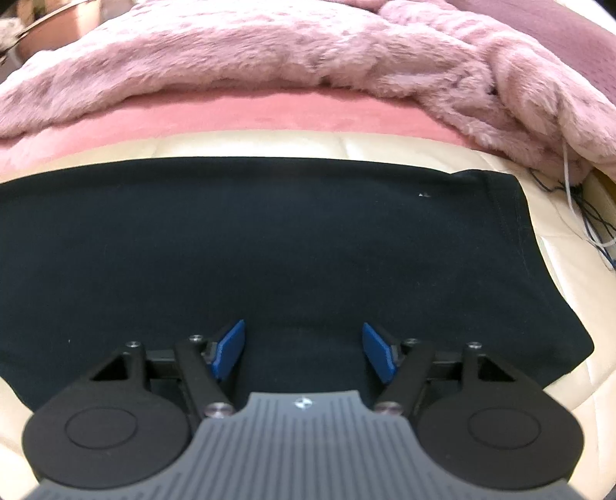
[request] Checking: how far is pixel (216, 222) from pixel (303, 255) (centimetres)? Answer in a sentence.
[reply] The distance from pixel (216, 222) to pixel (303, 255) is 5.8 centimetres.
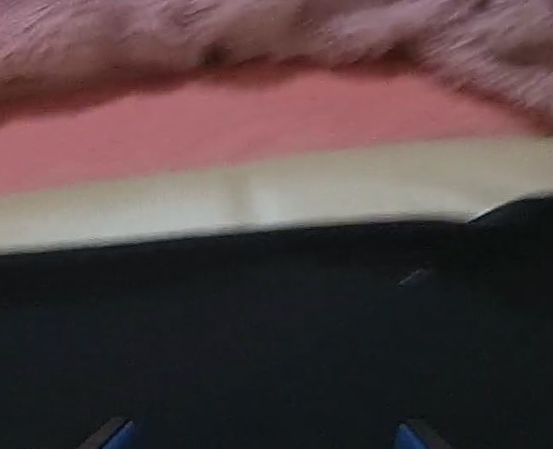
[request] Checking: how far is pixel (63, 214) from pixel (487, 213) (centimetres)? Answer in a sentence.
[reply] The distance from pixel (63, 214) to pixel (487, 213) is 20.4 centimetres.
